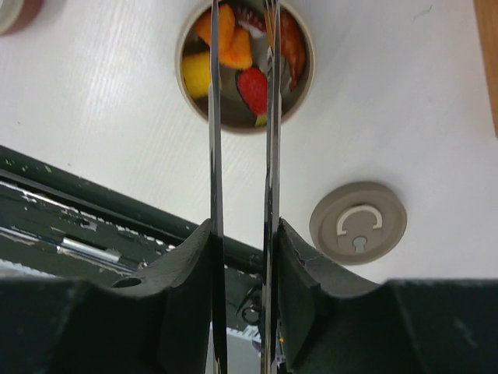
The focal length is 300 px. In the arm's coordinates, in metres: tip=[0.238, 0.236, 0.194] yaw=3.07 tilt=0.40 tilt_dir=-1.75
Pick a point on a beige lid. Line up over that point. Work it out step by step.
Beige lid: pixel (359, 221)
Going straight down, the gripper lands at: (238, 131)
Gap right in the picture ≈ 0.144 m
Gap up in the picture ≈ -0.122 m
Picture right, in the arm's axes = (cos(yaw), sin(yaw)) = (cos(3.07), sin(3.07)) = (-0.997, 0.072)
Picture up, in the arm's axes = (-sin(yaw), cos(yaw)) = (-0.072, -0.997)
Move = gap right × picture right + gap up × picture up = 0.144 × (-0.997, 0.072) + (-0.122) × (-0.072, -0.997) = (-0.135, 0.132) m
New position = tip + move = (0.238, 0.236) + (-0.135, 0.132) = (0.103, 0.368) m
Length of the move = √((-0.135)² + 0.132²) = 0.189 m
Lined up before moving (within 0.02 m)? 0.189 ≥ 0.02, so no
